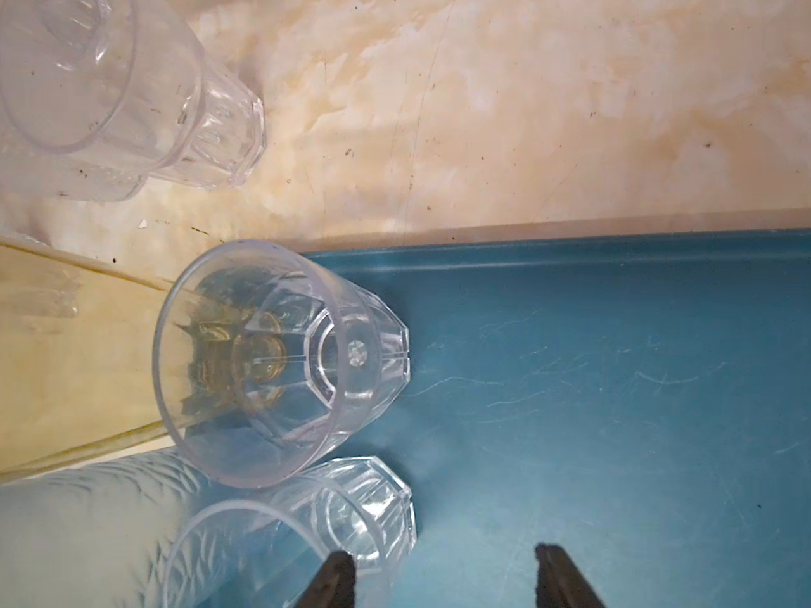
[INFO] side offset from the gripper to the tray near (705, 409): Right by 12.1 cm
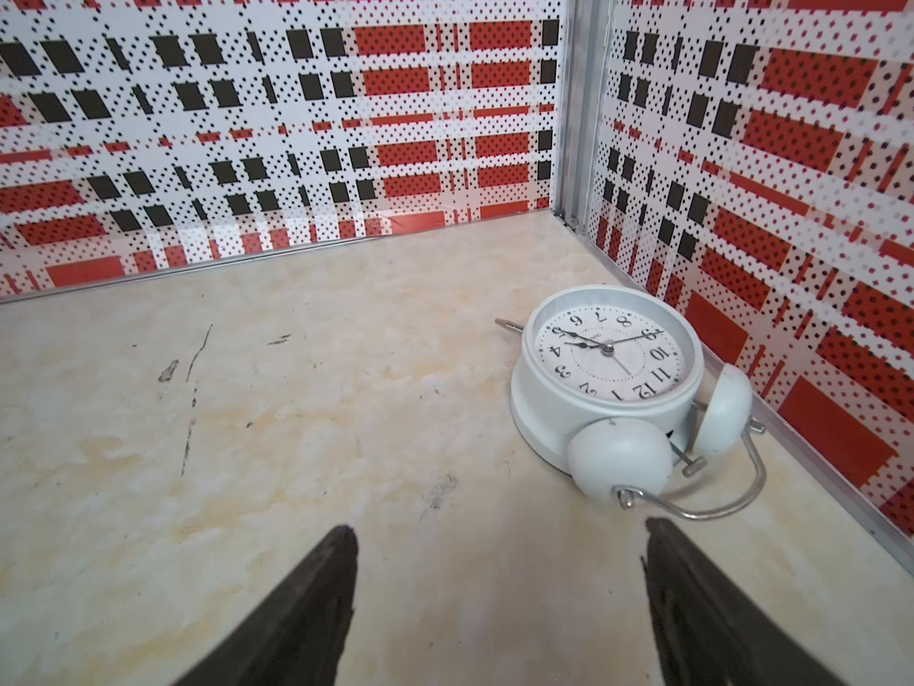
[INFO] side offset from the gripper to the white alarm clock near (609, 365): Right by 6.5 cm
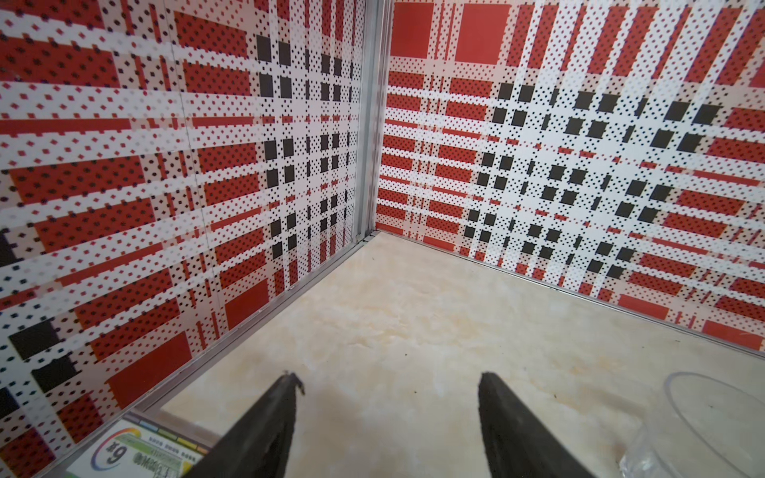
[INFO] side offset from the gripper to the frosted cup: Right by 18.9 cm
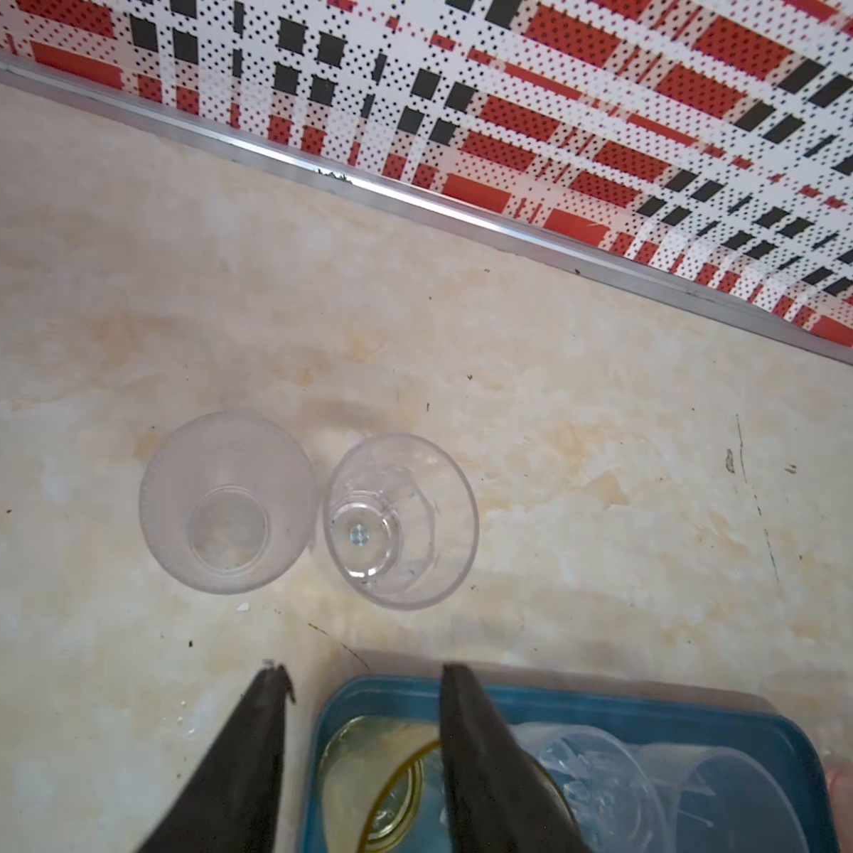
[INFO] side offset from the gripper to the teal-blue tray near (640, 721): Right by 19.5 cm
